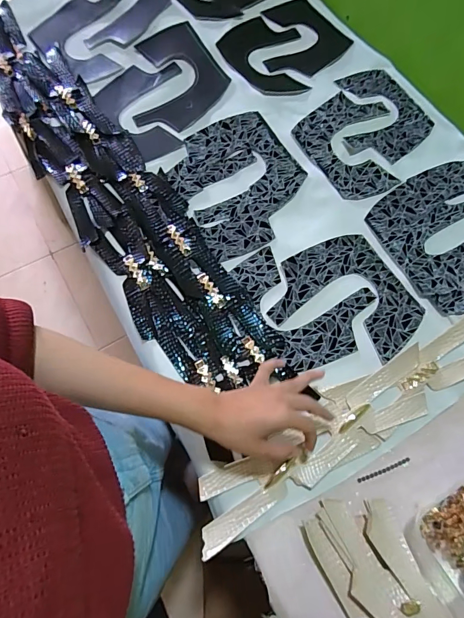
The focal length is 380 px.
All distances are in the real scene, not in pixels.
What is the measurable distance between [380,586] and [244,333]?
0.318m

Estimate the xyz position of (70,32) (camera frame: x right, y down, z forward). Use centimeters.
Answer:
(-29.8, -51.1, 69.5)

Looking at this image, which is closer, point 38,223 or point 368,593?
point 368,593

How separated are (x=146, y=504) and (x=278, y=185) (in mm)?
465

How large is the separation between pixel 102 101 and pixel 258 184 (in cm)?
31.4

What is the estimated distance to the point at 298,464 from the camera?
46.2cm

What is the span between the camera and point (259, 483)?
1.496ft

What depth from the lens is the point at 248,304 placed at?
0.530m

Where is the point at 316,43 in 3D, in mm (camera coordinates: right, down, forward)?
(158, -493, 694)

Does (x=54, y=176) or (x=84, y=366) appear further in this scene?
(x=54, y=176)

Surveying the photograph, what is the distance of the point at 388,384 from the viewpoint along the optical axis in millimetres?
491

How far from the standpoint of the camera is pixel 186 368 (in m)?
0.502

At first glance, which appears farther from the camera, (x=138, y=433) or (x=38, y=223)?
(x=38, y=223)

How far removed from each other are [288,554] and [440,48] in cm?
101.5

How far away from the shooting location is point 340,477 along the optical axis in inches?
18.17

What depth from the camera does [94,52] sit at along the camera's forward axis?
67.8 centimetres

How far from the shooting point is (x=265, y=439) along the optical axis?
1.312 ft

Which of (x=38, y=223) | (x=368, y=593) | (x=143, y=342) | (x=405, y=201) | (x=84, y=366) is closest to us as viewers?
(x=84, y=366)

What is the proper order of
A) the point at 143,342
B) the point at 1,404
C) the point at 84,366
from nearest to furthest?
the point at 1,404, the point at 84,366, the point at 143,342

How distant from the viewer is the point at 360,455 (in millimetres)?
470

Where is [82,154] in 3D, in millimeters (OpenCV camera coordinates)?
(-234, -242, 591)

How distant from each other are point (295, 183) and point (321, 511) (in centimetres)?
45.1

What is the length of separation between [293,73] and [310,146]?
7.19 inches
